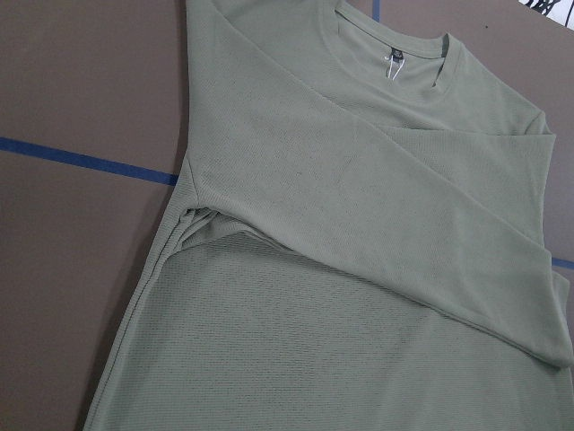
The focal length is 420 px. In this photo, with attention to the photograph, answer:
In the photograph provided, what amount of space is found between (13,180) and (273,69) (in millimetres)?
252

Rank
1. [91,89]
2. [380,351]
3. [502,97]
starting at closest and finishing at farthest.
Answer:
[91,89] < [380,351] < [502,97]

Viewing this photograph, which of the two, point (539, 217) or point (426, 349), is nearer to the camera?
point (426, 349)

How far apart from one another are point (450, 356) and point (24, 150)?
0.429m

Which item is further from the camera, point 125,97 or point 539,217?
point 539,217

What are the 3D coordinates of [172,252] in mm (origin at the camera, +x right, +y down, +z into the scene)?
(-93, 28, 337)

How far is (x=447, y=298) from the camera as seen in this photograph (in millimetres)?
440

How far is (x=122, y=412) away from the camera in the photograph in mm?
301

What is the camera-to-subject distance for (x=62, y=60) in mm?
342

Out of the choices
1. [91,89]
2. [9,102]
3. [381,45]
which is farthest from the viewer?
[381,45]

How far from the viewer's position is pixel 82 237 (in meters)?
0.317

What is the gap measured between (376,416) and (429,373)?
0.073m

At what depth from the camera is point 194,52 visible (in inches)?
15.40

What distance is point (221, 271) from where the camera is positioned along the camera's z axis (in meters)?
0.354

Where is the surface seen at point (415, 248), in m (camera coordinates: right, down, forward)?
(0.135, 0.032, 0.439)

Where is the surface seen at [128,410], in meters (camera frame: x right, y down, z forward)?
(-0.116, 0.140, 0.303)

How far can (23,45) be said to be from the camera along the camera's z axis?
33.2cm

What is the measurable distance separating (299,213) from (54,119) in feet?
0.716

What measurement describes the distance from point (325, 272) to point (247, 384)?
0.120 m

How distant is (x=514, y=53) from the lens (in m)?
0.601

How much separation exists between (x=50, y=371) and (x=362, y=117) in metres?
0.367

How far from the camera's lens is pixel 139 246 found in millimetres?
332

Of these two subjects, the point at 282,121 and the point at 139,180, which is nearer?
the point at 139,180
